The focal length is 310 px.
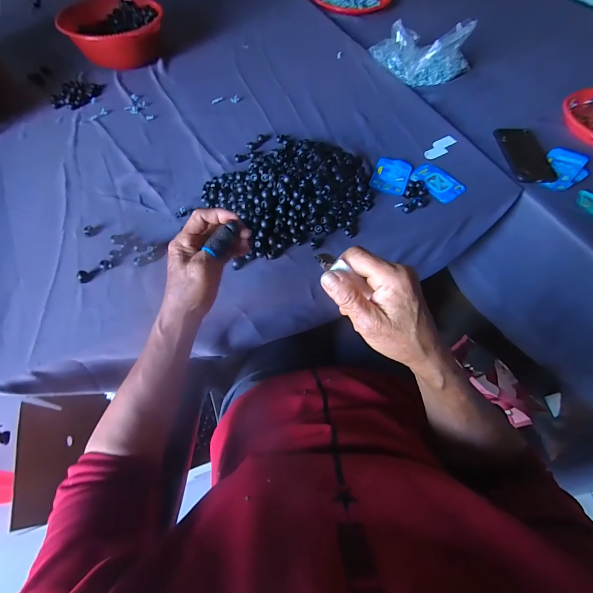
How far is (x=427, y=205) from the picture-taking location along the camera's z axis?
1.795ft

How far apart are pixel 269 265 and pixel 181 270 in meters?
0.193

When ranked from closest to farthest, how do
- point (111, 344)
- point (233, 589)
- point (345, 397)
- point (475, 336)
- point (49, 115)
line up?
point (233, 589)
point (345, 397)
point (111, 344)
point (49, 115)
point (475, 336)

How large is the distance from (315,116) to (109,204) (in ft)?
1.518

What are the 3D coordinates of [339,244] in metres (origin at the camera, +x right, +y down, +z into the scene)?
(0.072, -0.086, 0.509)

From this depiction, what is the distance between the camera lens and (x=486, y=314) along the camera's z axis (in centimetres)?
77.6

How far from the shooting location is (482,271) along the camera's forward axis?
0.730 meters

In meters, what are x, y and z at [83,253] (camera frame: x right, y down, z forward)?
(-0.340, -0.069, 0.491)

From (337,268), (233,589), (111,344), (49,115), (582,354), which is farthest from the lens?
(49,115)

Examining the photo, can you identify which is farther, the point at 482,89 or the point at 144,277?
the point at 482,89

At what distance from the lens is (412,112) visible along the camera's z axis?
0.688m

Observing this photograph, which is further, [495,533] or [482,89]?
[482,89]

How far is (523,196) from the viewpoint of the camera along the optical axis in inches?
22.87

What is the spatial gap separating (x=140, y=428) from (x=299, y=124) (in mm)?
645

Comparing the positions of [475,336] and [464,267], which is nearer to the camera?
[464,267]

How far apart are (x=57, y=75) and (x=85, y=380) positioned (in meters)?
0.800

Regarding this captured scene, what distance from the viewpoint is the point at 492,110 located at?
27.47 inches

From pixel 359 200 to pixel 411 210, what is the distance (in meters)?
0.093

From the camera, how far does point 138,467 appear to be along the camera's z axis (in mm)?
305

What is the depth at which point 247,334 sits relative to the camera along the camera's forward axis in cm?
52.8

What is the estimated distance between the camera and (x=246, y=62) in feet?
2.600

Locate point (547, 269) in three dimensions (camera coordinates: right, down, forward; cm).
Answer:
(48.4, -5.2, 59.5)

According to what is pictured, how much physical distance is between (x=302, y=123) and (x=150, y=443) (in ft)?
2.157
